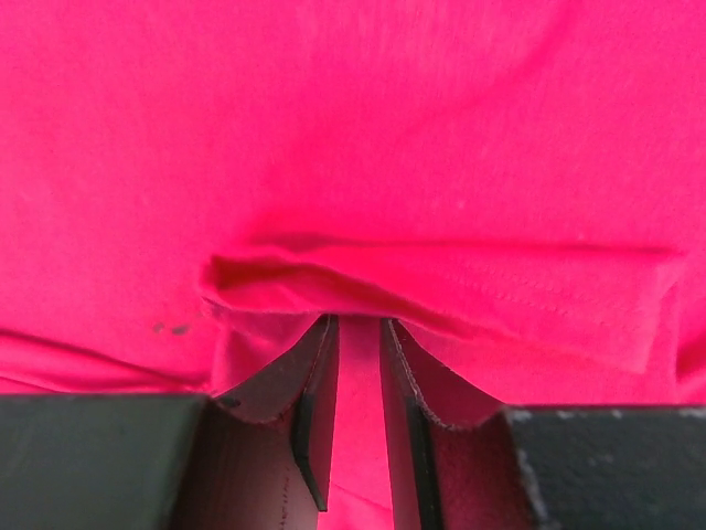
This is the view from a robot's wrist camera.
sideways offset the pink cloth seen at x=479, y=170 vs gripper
right 1.6 inches
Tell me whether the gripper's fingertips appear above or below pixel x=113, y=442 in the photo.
above
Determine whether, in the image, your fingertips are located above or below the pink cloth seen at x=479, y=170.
below
